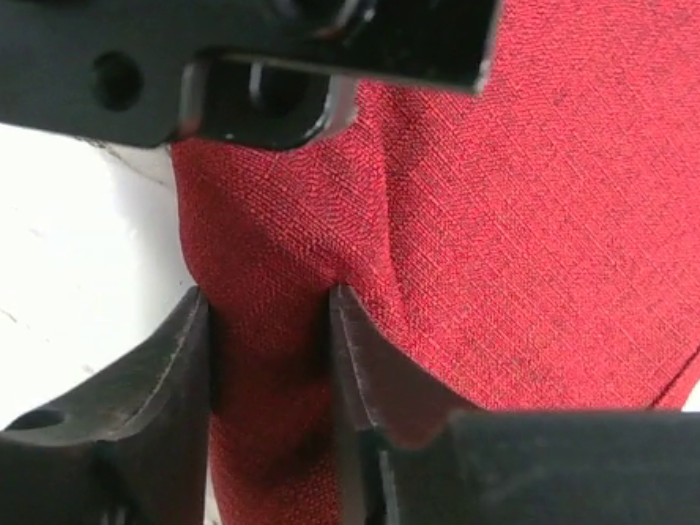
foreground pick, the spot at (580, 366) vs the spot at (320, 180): The spot at (320, 180)
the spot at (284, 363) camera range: 0.142 m
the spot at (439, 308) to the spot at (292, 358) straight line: 0.046 m
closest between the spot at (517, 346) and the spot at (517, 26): The spot at (517, 26)
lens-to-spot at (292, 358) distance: 0.143 m
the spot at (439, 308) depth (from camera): 0.169 m
